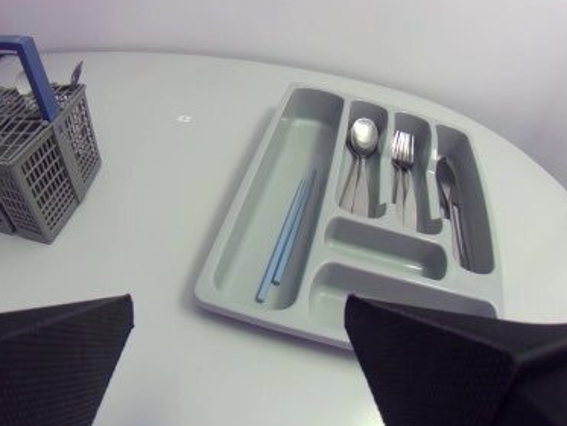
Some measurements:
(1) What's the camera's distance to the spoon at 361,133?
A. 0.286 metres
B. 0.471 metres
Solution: B
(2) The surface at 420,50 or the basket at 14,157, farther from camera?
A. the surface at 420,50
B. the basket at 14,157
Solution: A
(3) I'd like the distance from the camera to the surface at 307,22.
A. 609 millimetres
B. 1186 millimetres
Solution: A
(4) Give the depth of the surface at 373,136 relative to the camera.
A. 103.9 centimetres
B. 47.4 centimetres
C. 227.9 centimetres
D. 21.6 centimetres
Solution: B
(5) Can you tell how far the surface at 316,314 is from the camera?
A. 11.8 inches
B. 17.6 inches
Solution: A
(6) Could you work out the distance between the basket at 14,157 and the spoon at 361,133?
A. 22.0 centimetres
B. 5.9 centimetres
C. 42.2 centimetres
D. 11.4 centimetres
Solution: C
